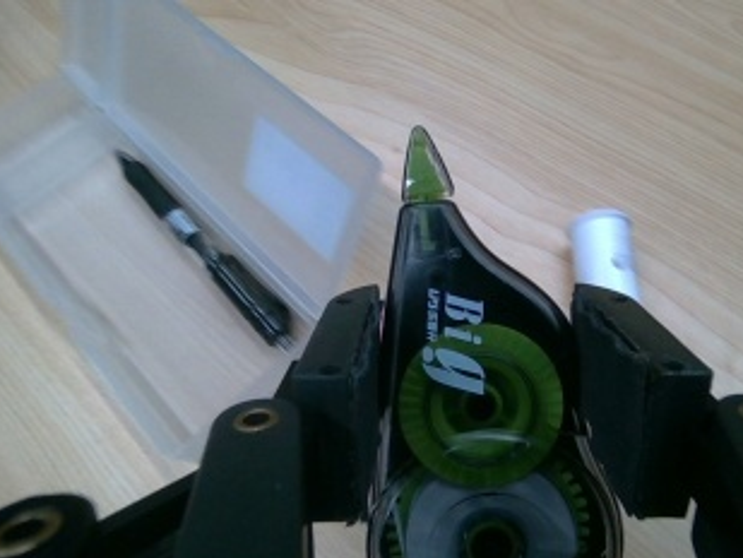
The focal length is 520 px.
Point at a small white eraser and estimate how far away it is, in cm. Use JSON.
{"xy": [599, 229], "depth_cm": 20.6}
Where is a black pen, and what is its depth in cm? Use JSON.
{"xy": [260, 306], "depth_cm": 22.1}
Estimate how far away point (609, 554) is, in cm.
8.3
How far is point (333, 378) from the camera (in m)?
0.07
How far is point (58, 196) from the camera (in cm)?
25.9
